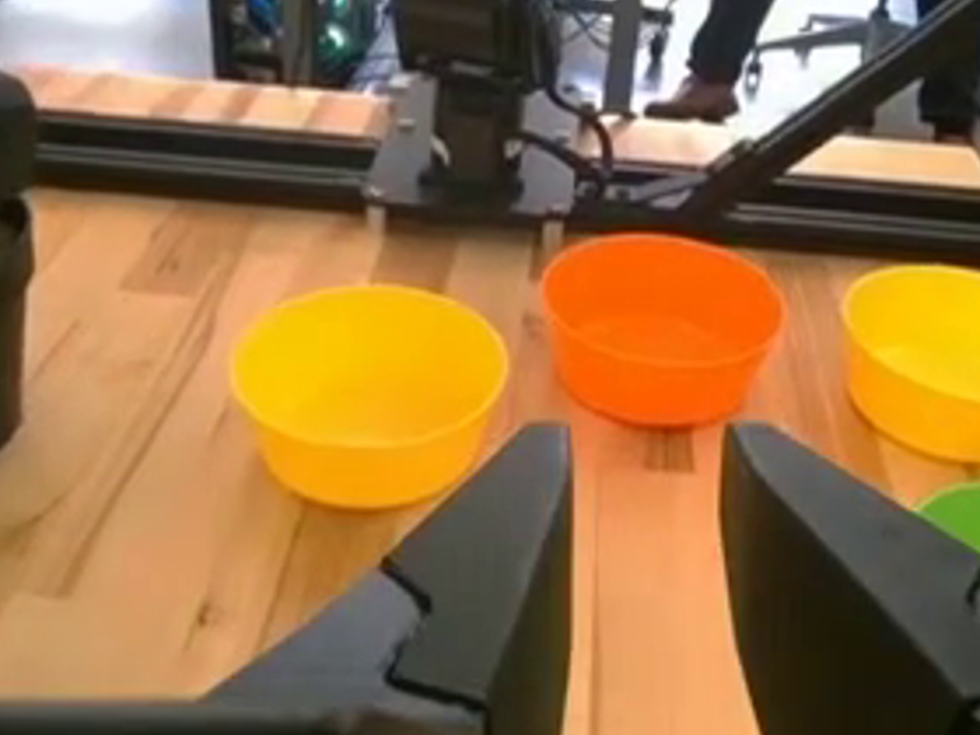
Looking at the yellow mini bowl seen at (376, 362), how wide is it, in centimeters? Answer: I'd put it at 11.0 centimeters.
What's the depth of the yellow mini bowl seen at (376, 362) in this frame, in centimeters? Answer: 54.0 centimeters from the camera.
